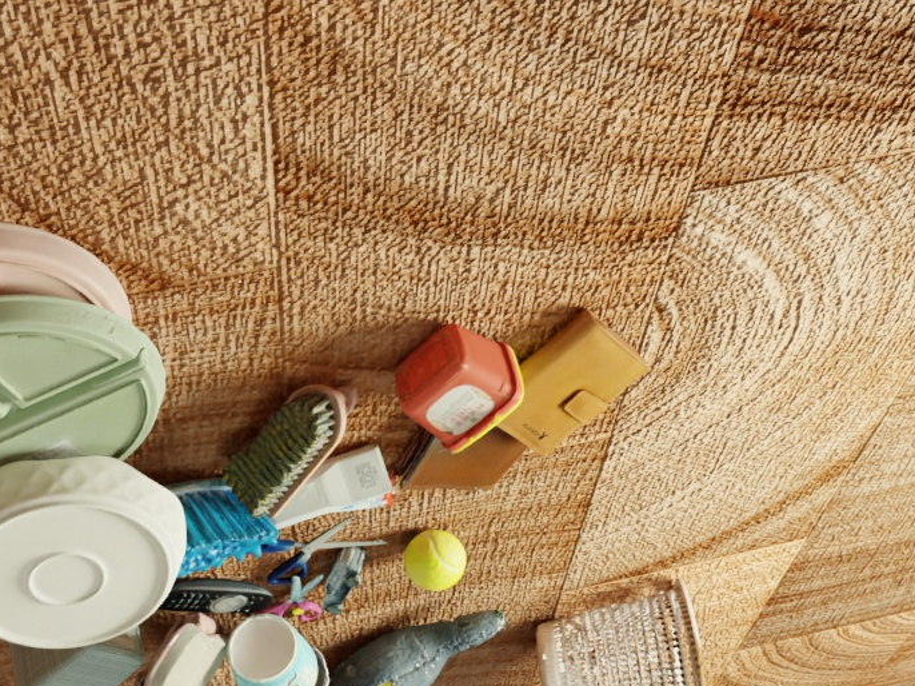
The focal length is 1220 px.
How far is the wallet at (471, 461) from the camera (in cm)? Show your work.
Edges: (409, 468), (522, 454)
Real size ~ 11.0 cm
Apparent size = sqrt((522 - 409)**2 + (468 - 454)**2) = 114 px
Distance from the camera = focal length * real size / apparent size = 1220 * 11.0 / 114 = 117.7 cm
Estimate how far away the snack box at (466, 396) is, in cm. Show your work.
Edges: (416, 423), (506, 343)
Real size ~ 10.2 cm
Apparent size = sqrt((506 - 416)**2 + (423 - 343)**2) = 120 px
Distance from the camera = focal length * real size / apparent size = 1220 * 10.2 / 120 = 103.7 cm
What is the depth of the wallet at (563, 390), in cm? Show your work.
Edges: (508, 434), (617, 336)
Real size ~ 13.3 cm
Apparent size = sqrt((617 - 508)**2 + (434 - 336)**2) = 147 px
Distance from the camera = focal length * real size / apparent size = 1220 * 13.3 / 147 = 110.4 cm
